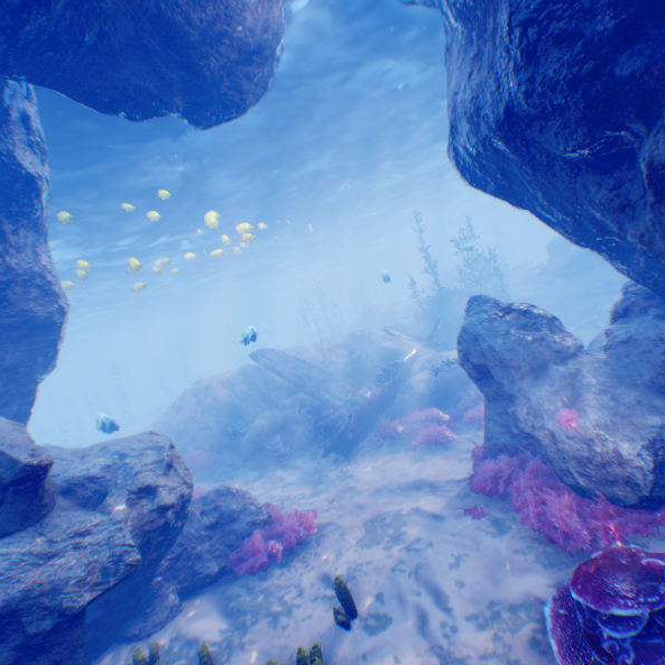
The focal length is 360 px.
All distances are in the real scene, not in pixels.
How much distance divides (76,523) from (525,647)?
6.35m

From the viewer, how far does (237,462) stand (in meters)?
15.1

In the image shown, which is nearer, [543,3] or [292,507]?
[543,3]

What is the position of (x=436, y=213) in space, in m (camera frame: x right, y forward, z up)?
(16.02, 54.84, 18.32)

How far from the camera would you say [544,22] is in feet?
14.4

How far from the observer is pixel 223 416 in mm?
17436

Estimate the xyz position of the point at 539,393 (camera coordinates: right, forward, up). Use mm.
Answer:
(3784, 6599, -1100)

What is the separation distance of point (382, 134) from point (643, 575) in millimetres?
21197

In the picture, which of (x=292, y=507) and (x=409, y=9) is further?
(x=409, y=9)

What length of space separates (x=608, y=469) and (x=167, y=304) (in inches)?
1946

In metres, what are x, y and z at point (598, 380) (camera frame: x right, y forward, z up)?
(4.65, 6.32, -0.84)

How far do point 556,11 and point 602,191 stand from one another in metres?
2.52

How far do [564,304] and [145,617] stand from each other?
2444cm

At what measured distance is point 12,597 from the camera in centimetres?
460

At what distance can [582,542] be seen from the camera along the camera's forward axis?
5.15 metres

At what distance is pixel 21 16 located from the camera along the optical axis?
491 cm

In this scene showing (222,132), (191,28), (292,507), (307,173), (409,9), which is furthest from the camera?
(307,173)

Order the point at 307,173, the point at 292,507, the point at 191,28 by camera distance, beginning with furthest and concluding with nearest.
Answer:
the point at 307,173, the point at 292,507, the point at 191,28

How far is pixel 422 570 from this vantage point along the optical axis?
19.7 ft

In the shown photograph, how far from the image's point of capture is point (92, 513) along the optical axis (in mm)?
5727

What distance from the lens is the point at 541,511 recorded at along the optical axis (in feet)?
19.3

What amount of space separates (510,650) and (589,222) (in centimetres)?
661

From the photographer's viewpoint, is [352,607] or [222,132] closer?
[352,607]
